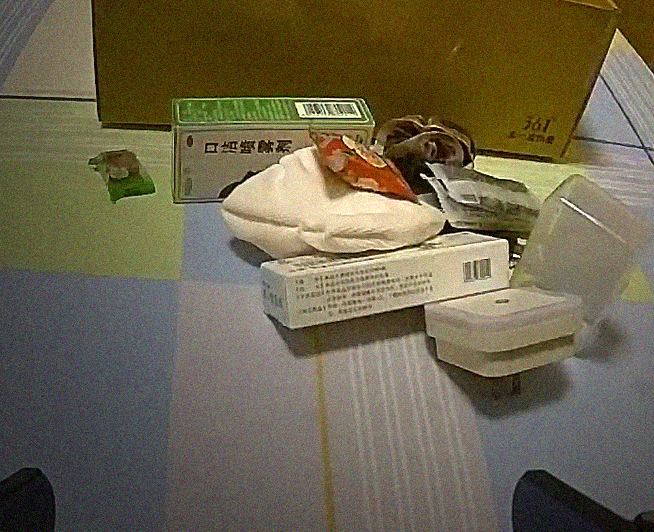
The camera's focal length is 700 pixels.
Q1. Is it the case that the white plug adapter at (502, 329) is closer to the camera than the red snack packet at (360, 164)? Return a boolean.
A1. true

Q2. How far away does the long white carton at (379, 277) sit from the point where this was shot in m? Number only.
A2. 0.341

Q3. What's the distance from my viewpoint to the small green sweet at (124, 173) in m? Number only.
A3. 0.404

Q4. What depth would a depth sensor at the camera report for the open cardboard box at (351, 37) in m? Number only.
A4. 0.418

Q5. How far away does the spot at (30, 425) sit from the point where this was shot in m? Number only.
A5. 0.291

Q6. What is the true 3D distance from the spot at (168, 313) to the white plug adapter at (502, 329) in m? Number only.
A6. 0.165

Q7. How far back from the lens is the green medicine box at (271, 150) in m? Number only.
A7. 0.399

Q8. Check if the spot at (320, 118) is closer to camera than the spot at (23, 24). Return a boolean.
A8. true

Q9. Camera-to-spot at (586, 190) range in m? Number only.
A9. 0.339

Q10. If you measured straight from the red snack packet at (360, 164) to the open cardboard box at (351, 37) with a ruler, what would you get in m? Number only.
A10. 0.104

